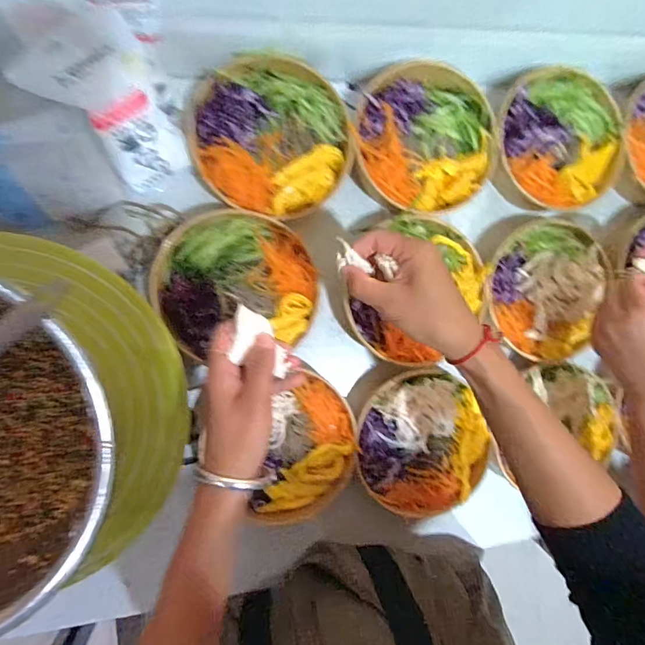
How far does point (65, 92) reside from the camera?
37.6 centimetres

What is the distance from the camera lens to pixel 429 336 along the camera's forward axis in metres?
0.310

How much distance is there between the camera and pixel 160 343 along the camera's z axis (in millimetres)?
361

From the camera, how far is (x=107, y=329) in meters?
0.347

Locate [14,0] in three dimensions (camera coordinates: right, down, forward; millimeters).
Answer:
(-247, -259, 338)

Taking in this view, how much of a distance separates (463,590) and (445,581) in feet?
0.066

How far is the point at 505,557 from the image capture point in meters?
0.607

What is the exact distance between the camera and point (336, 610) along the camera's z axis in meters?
0.430

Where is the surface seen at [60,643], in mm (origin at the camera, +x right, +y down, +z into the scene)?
(-509, 623, 816)

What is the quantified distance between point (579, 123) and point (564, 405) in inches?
13.80

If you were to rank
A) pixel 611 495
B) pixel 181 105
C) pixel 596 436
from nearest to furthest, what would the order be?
pixel 611 495, pixel 181 105, pixel 596 436

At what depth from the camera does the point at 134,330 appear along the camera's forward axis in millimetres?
355

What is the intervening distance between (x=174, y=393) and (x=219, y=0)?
1.158 feet

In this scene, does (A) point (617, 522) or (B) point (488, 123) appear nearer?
(A) point (617, 522)

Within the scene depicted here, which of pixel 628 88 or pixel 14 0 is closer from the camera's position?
pixel 14 0

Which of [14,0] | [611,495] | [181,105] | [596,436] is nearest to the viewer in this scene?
[611,495]

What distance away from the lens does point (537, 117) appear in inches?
20.35

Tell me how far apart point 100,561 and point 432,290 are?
0.337 meters

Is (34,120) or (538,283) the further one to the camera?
(538,283)

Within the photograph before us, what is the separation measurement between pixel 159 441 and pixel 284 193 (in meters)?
0.286

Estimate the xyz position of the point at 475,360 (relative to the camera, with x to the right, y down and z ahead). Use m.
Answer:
(0.113, 0.028, 0.311)

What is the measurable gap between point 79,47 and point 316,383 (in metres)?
0.393

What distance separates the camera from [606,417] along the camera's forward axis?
55.2 centimetres
